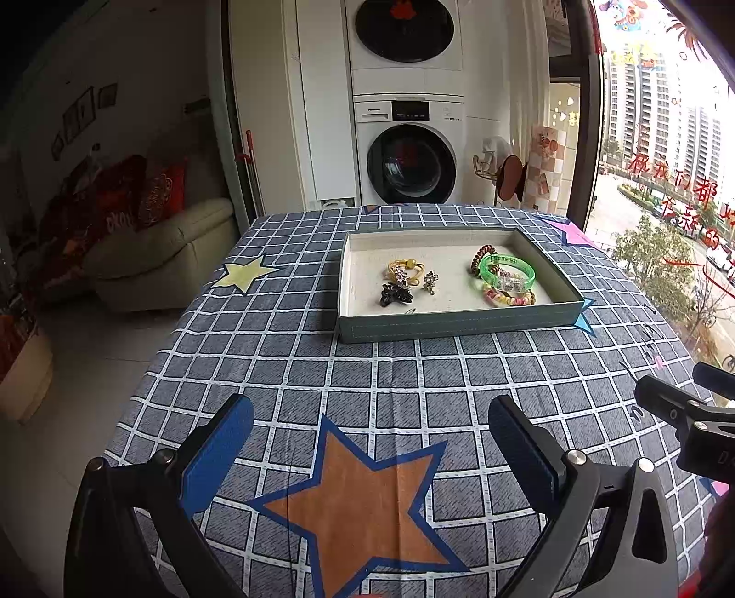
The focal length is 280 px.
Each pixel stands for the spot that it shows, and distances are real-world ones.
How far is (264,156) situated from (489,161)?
111.0 cm

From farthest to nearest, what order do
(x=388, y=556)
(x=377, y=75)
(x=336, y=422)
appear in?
(x=377, y=75) → (x=336, y=422) → (x=388, y=556)

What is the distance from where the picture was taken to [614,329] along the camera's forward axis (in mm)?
271

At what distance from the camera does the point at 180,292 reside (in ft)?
3.463

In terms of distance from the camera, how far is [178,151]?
124.9cm

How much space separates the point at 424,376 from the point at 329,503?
0.139 meters

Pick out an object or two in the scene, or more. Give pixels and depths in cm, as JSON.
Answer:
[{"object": "tray", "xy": [459, 324], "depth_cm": 27.9}]

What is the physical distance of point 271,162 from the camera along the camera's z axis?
108.7 centimetres

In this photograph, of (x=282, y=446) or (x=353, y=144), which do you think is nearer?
(x=282, y=446)

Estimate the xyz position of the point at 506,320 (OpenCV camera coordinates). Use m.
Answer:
(0.144, 0.006, 0.277)

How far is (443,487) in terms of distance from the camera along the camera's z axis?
0.174 meters

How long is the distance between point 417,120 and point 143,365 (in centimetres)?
181.0

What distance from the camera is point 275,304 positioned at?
0.355 m

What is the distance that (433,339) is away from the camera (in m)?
0.292

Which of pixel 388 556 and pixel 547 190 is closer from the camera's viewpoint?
pixel 388 556

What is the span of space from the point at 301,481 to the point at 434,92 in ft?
5.298

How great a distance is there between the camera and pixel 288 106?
94.8 cm

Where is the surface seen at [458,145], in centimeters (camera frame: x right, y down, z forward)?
(47.3, -91.4, 128.7)
